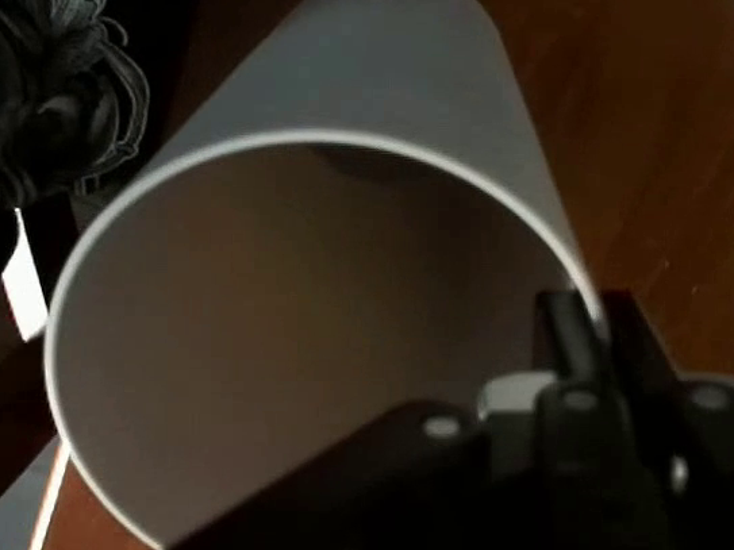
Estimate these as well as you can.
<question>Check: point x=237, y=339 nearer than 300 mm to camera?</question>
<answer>Yep.</answer>
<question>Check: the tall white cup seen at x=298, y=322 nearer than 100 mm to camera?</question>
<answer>Nope.</answer>
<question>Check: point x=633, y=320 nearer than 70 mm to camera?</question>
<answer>Nope.</answer>
